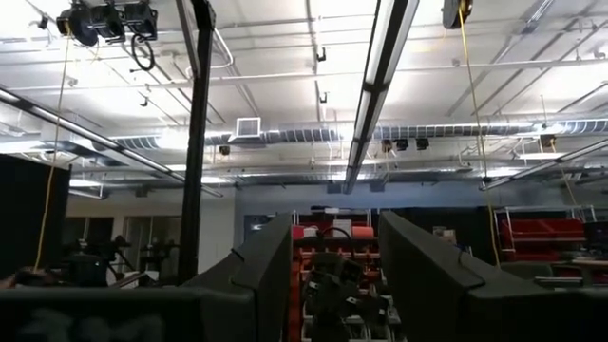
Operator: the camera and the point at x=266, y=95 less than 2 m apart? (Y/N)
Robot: N
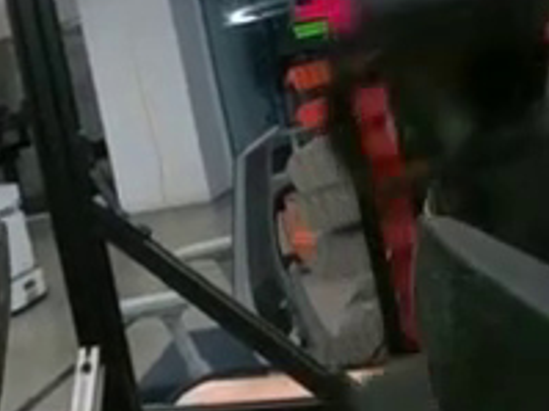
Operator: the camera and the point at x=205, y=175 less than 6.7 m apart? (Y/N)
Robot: Y
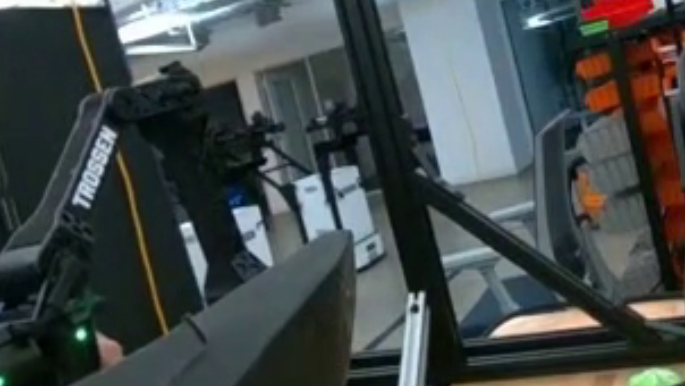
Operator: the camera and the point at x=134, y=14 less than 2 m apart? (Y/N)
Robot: N
